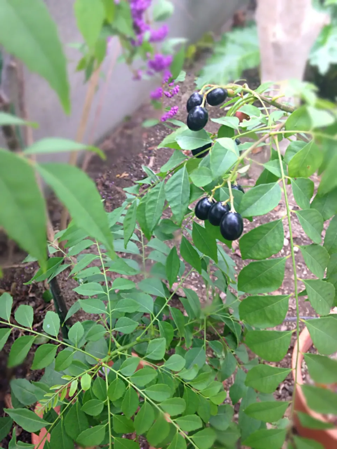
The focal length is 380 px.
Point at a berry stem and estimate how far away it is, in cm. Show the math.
Pixel: (231, 196)
Opposite edges: (229, 179), (233, 211)
Size in the image = sqrt((233 - 229)**2 + (211 - 179)**2) = 32 px
Physical size ~ 1.6 cm
Depth = focal length * physical size / size in the image = 380 * 1.6 / 32 = 19.0 cm
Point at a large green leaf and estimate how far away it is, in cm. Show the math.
Pixel: (79, 199)
Opposite edges: (51, 163), (112, 249)
Size in the image = sqrt((112 - 51)**2 + (249 - 163)**2) = 105 px
Physical size ~ 3.2 cm
Depth = focal length * physical size / size in the image = 380 * 3.2 / 105 = 11.6 cm
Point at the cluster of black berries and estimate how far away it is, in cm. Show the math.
Pixel: (221, 216)
Opposite edges: (199, 200), (242, 232)
Size in the image = sqrt((242 - 199)**2 + (232 - 200)**2) = 54 px
Physical size ~ 2.8 cm
Depth = focal length * physical size / size in the image = 380 * 2.8 / 54 = 19.7 cm
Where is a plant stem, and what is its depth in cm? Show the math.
Pixel: (293, 262)
Opposite edges: (275, 139), (293, 408)
Size in the image = sqrt((293 - 275)**2 + (408 - 139)**2) = 270 px
Physical size ~ 13.5 cm
Depth = focal length * physical size / size in the image = 380 * 13.5 / 270 = 19.0 cm
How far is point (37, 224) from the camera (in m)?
0.106
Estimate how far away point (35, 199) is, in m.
0.105
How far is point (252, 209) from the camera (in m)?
0.191
